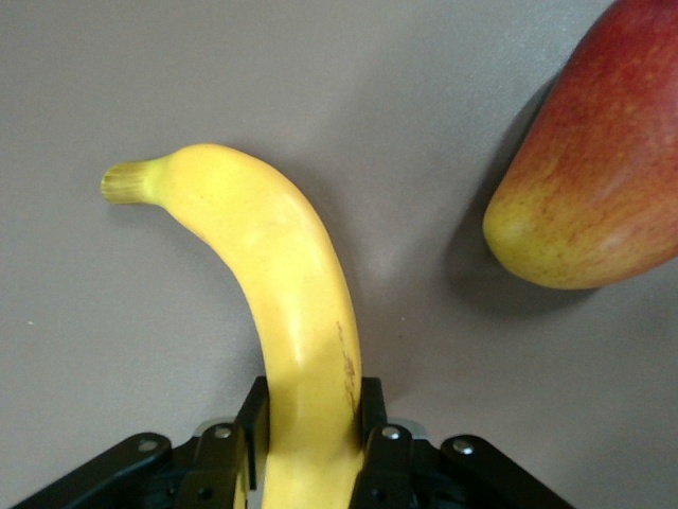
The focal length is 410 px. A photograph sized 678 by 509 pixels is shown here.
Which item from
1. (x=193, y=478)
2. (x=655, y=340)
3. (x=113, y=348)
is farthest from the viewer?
(x=113, y=348)

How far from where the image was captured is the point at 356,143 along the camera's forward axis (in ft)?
0.564

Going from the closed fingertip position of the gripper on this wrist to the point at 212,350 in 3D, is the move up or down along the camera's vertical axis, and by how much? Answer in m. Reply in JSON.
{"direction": "up", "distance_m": 0.022}

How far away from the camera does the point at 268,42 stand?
6.93 inches

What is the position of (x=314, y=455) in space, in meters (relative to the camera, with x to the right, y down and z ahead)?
(-0.010, 0.066, 0.137)

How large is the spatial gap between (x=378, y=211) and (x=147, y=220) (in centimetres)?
10.3

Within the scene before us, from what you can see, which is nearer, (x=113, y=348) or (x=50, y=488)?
(x=50, y=488)

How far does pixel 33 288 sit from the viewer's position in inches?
7.47

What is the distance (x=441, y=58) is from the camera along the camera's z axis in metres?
0.167

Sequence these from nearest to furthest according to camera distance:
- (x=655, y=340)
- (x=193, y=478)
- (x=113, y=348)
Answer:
(x=193, y=478) < (x=655, y=340) < (x=113, y=348)

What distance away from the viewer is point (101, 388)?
0.612ft

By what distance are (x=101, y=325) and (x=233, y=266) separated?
8.6 cm

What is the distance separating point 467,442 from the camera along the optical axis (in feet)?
0.360

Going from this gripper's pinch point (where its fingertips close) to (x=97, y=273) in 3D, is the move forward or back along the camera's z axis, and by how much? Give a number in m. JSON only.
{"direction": "forward", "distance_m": 0.022}

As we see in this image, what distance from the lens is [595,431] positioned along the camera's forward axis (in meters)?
0.163

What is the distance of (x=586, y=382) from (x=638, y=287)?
0.043 meters

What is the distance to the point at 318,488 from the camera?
137mm

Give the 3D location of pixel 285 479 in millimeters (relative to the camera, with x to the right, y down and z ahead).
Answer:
(-19, 75, 140)

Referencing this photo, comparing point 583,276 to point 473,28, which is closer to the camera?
point 583,276

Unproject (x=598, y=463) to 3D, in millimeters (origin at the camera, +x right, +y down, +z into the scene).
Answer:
(103, 82, 163)

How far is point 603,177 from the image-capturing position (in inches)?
4.52

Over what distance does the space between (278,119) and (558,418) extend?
17.0cm

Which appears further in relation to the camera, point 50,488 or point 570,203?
point 570,203

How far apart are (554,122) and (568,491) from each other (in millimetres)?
144

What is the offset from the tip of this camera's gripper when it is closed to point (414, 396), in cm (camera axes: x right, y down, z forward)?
(4.1, -0.5, 0.7)

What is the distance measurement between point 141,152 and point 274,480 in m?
0.148

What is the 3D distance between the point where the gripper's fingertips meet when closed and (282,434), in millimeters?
26
